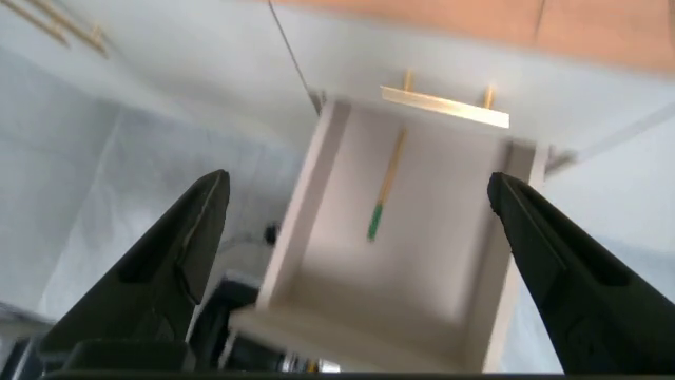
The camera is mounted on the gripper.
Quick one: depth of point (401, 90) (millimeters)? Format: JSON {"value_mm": 384}
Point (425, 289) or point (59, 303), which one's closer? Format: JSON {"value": "point (425, 289)"}
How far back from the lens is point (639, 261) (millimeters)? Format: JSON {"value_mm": 861}
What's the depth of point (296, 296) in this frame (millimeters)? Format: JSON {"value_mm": 633}
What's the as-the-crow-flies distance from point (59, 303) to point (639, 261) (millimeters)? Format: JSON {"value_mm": 1660}
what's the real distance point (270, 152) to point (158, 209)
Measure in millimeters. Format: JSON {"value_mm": 399}
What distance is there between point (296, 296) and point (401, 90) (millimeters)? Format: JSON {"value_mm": 421}
